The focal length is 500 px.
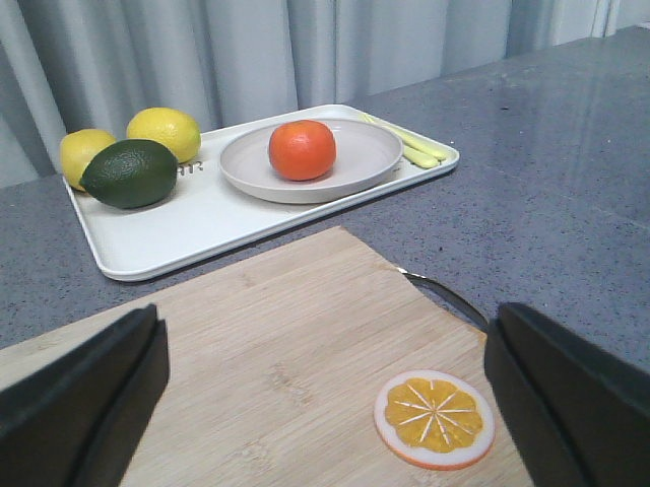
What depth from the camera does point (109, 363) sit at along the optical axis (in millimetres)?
90

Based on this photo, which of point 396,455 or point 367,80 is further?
point 367,80

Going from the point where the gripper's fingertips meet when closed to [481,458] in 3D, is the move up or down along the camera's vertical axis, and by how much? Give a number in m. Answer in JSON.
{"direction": "down", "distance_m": 0.073}

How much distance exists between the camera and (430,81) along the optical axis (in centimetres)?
84.9

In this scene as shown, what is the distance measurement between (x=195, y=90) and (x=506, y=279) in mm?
458

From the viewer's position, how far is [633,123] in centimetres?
63.6

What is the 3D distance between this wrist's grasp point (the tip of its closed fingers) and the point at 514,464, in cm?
15.5

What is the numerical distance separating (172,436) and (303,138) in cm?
30.5

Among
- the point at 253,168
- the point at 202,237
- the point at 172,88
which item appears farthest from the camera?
the point at 172,88

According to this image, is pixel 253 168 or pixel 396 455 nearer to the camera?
pixel 396 455

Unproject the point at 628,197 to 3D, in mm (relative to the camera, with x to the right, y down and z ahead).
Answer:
(282, -24, 472)

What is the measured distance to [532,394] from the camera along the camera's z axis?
3.82 inches

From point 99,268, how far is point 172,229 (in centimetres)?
7.0

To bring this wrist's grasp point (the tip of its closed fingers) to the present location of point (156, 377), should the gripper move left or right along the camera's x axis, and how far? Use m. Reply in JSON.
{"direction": "left", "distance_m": 0.037}

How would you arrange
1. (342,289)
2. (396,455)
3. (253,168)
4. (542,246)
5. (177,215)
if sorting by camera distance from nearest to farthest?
1. (396,455)
2. (342,289)
3. (542,246)
4. (177,215)
5. (253,168)

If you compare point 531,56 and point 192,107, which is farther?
point 531,56

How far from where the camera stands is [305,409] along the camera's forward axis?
0.262 m

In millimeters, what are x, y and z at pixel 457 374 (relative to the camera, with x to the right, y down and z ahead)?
(72, 83, 275)

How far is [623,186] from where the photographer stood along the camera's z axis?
492mm

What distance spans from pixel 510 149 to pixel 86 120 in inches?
19.86

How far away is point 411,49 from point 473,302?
1.953 feet

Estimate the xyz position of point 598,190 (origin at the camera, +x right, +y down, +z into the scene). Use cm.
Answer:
(26.4, -3.2, 48.8)

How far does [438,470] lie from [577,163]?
42.0 cm

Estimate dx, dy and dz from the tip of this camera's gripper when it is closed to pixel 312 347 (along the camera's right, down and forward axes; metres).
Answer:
(-0.008, 0.042, 0.184)

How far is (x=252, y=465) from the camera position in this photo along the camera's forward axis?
0.236 meters

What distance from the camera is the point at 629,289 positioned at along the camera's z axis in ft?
1.165

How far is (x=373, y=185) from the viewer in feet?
1.641
